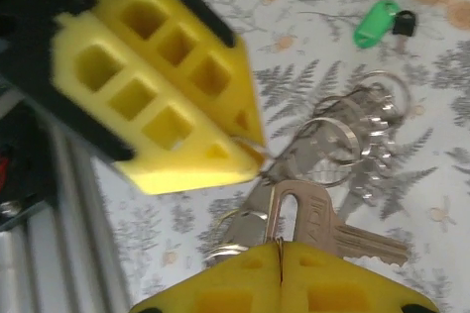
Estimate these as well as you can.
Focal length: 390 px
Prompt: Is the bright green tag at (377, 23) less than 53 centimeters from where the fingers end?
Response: yes

